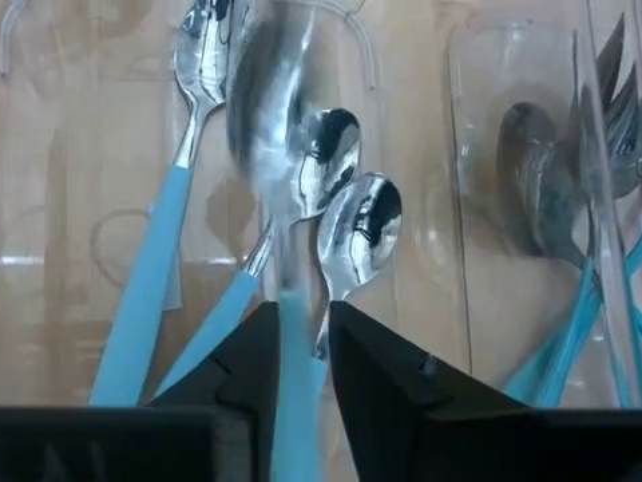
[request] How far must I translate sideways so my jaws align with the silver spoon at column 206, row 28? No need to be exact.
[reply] My estimate is 3 centimeters to the left.
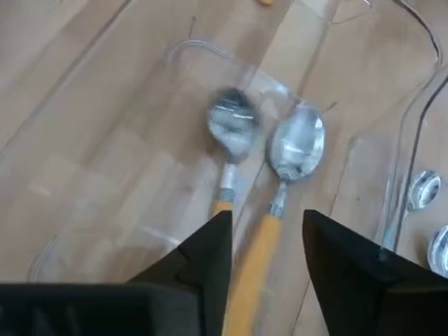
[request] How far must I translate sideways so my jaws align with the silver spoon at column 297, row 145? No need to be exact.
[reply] My estimate is 3 centimeters to the right.
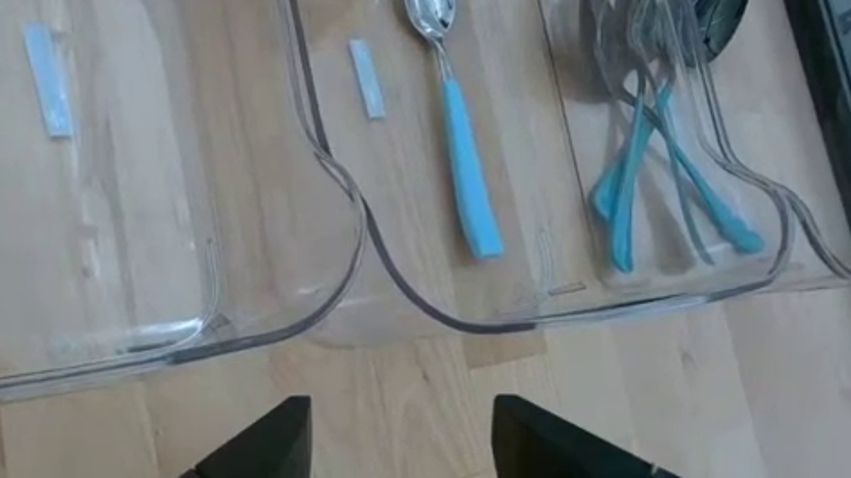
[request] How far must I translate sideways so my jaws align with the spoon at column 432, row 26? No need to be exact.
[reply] My estimate is 3 centimeters to the right.
